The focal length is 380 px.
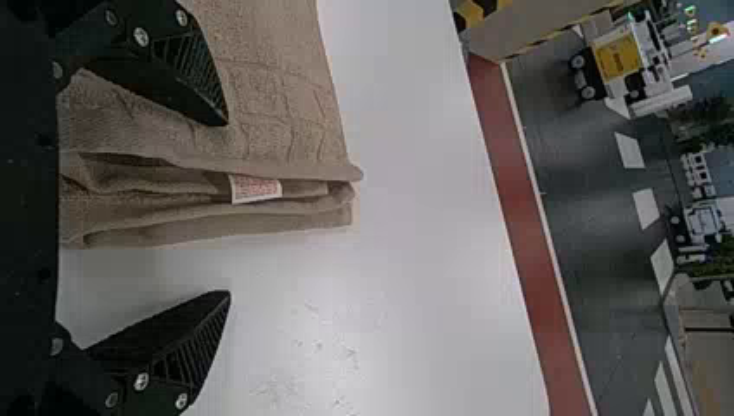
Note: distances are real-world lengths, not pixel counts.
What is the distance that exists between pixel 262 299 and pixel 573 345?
3039mm

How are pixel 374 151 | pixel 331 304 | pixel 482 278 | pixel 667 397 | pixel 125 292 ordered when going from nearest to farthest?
pixel 125 292
pixel 331 304
pixel 374 151
pixel 482 278
pixel 667 397

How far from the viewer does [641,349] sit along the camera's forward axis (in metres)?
3.867

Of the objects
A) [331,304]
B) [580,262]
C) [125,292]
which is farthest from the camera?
[580,262]

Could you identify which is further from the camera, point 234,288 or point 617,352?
point 617,352

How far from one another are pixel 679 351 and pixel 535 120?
421.6 cm

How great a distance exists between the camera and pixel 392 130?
12.75 inches

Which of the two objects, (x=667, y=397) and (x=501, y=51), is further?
(x=667, y=397)

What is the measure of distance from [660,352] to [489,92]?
156.40 inches

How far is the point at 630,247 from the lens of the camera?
4.609 meters

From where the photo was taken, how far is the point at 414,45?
1.236ft

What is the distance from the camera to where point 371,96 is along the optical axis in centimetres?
31.4

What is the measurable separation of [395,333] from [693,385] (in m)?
6.758

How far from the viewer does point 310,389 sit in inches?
8.89

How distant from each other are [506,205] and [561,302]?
889 mm

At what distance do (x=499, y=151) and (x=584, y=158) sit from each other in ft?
6.558

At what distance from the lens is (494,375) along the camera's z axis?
357mm

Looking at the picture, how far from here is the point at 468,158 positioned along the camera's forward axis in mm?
405

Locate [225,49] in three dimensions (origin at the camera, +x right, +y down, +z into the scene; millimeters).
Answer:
(-88, -94, 223)

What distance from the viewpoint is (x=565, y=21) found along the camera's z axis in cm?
229.2

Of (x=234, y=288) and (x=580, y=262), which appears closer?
(x=234, y=288)

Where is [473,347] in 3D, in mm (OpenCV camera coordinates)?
(93, 130, 344)

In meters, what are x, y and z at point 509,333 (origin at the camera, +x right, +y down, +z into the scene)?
(0.144, 0.133, 0.392)
